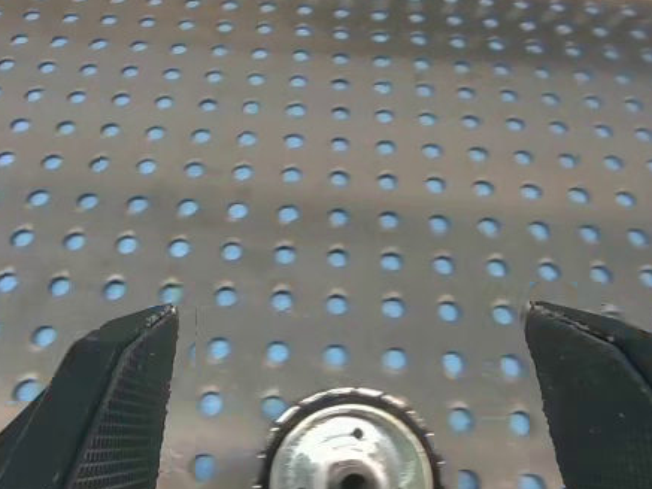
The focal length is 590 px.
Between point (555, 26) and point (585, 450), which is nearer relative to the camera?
point (585, 450)

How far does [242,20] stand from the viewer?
25.7 centimetres

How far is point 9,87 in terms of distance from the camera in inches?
8.67

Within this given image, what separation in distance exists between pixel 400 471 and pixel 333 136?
0.128 meters

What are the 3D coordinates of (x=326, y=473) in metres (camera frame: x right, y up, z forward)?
(0.000, -0.054, 0.138)

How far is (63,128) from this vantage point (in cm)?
21.4

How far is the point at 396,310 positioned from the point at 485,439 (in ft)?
0.146

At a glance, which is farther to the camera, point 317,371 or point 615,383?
point 317,371

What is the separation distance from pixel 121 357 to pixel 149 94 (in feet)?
0.567

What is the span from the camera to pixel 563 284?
0.196 meters

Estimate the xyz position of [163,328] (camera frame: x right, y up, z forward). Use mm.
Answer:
(-26, -13, 92)

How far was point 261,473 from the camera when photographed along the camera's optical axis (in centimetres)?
14.5

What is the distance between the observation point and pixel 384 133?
0.744ft

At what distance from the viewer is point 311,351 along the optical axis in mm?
172

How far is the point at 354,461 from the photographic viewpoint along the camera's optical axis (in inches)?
5.46

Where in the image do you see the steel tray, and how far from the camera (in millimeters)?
(336, 124), 227 millimeters

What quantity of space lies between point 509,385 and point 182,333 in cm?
9.6

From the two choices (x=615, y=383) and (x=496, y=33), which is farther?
(x=496, y=33)
